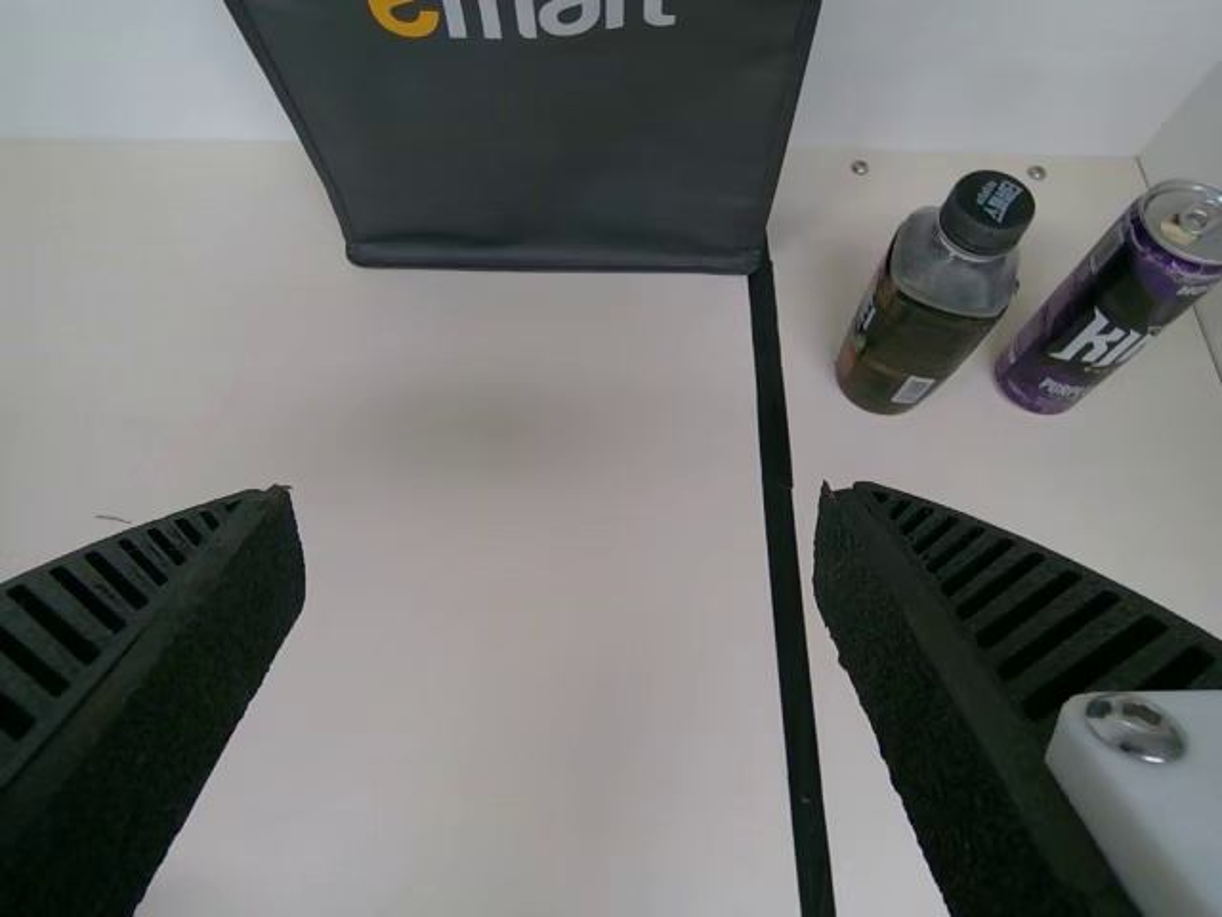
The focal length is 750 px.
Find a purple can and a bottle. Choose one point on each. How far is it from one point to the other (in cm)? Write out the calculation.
Purple can: pixel (1114, 308), depth ≈ 39.9 cm
Bottle: pixel (930, 295), depth ≈ 38.7 cm
Offset across the image ≈ 10.5 cm
Depth offset = 39.9 - 38.7 = 1.2 cm
Total distance = √(offset across the image² + depth offset²) = √(10.5² + 1.2²) = 10.6 cm
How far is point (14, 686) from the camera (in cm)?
7.0
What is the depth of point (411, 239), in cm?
52.9
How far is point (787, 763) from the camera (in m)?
0.41
